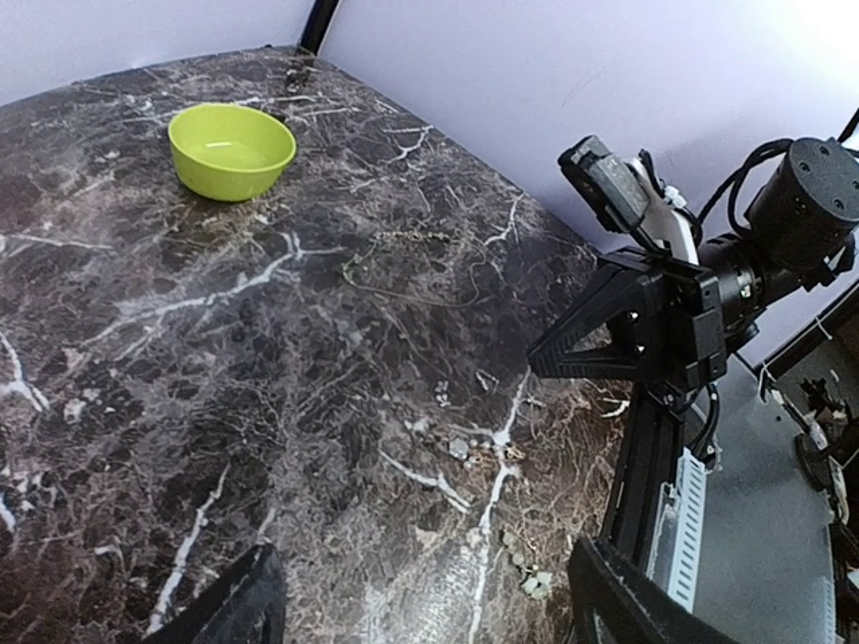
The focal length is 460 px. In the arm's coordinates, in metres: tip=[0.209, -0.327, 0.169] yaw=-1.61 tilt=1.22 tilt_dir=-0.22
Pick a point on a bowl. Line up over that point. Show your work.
Bowl: at (234, 150)
Spot straight below the gripper: (292, 622)
Error right in the image ≈ -0.130 m
Error up in the image ≈ 0.363 m
Image right, in the arm's axes = (cos(yaw), sin(yaw)) = (cos(-1.61), sin(-1.61)) = (-0.039, -0.999)
Image up, in the arm's axes = (-sin(yaw), cos(yaw)) = (0.999, -0.039)
Move = error right · image right + error up · image up = -0.130 · (-0.039, -0.999) + 0.363 · (0.999, -0.039) = (0.368, 0.116) m
New position = tip + move = (0.209, -0.327) + (0.368, 0.116) = (0.577, -0.211) m
Length of the move = √(0.368² + 0.116²) = 0.386 m
Already lined up (within 0.02 m)? 0.386 ≥ 0.02, so no
